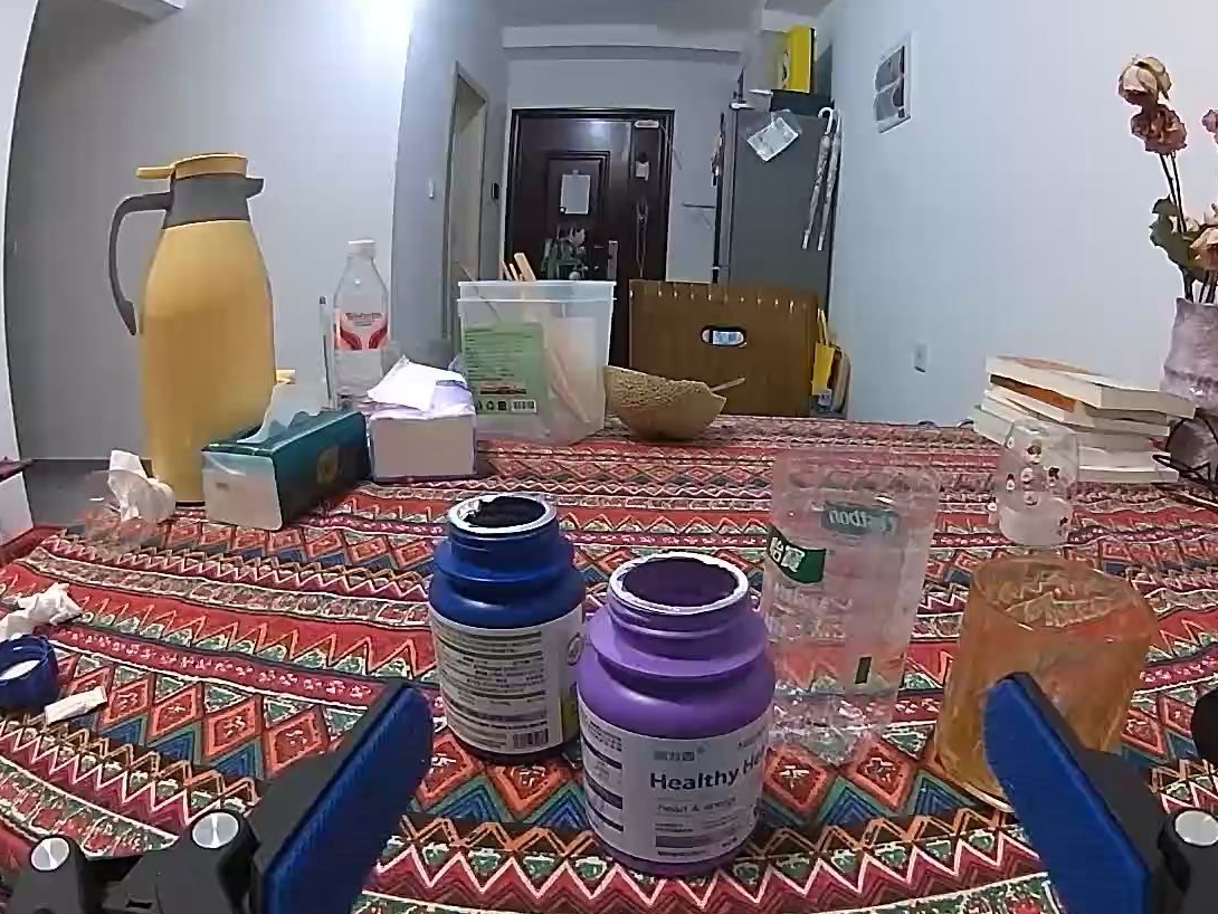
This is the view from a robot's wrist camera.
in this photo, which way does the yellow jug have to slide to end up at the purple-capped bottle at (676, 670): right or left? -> Right.
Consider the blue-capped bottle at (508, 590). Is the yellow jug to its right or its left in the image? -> Left.
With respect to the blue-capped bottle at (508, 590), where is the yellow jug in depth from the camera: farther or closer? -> Farther.
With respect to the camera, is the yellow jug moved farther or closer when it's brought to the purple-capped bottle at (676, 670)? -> Closer.
